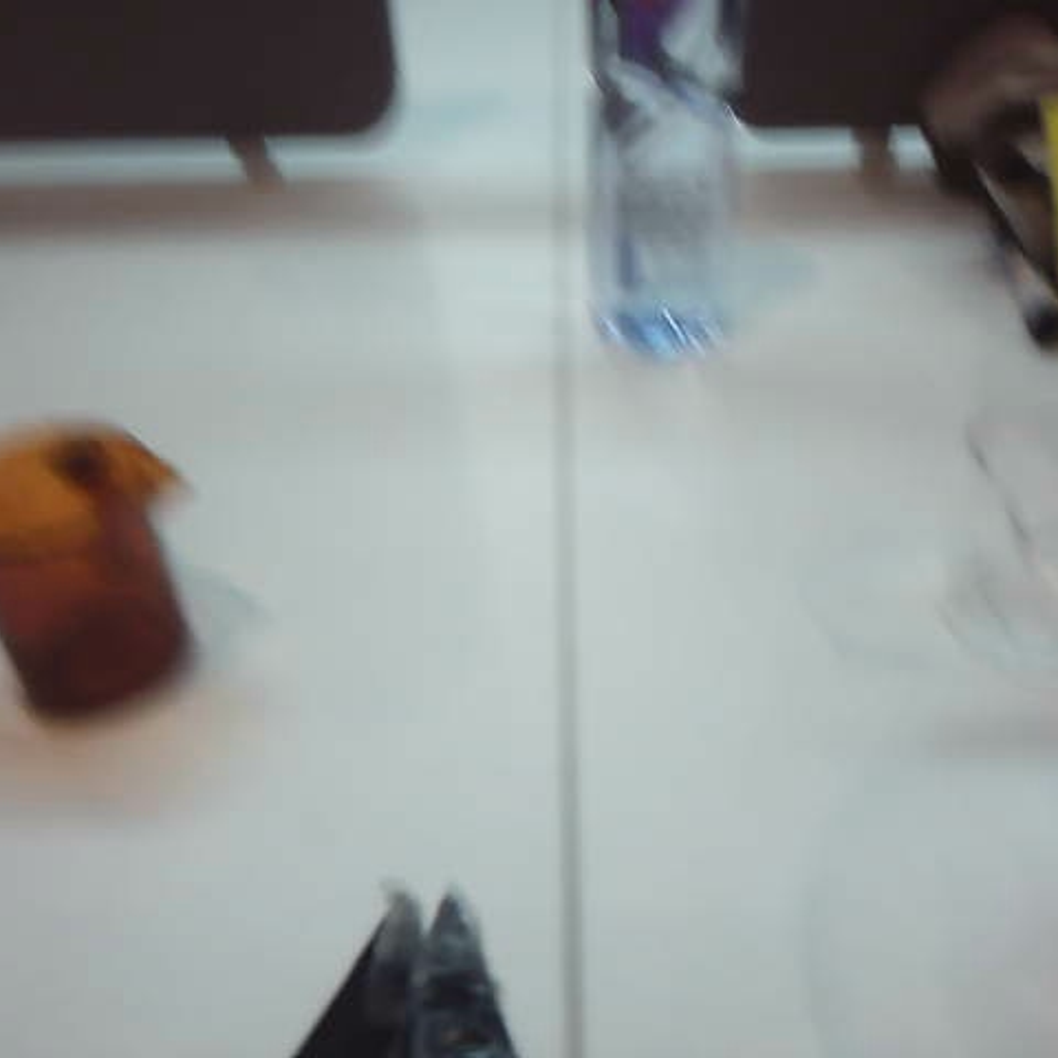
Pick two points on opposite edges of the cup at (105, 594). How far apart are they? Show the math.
True span ≈ 8.6 cm
Edge pixels: (5, 434), (162, 684)
Span in the image = √((162 - 5)² + (684 - 434)²) = 295 px
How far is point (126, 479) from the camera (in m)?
0.291
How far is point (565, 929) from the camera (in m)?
0.231
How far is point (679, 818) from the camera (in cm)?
25.4
